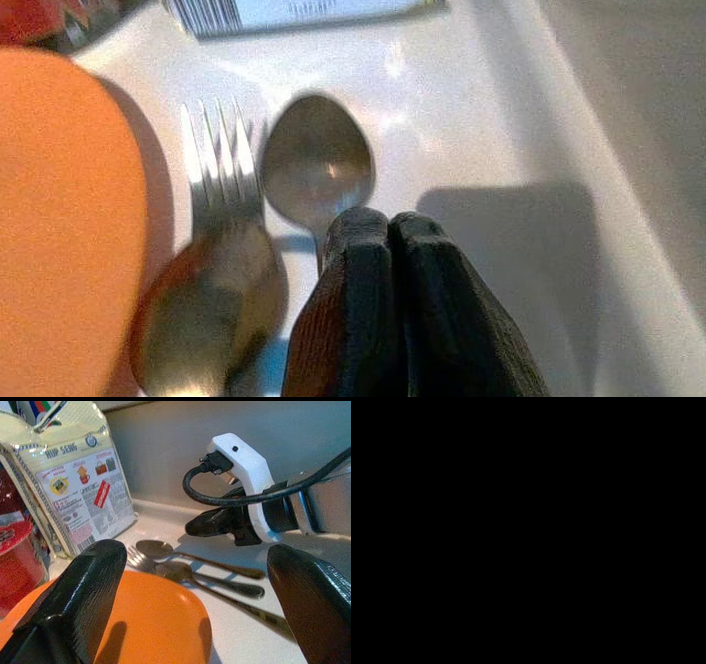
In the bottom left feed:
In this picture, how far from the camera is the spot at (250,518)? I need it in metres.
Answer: 0.206
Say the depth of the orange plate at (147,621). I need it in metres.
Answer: 0.221
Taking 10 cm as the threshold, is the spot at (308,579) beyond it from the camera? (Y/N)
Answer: N.
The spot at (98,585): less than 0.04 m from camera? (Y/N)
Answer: N.
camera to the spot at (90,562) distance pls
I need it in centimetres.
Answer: 7.3
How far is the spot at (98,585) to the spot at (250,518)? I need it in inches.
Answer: 6.6
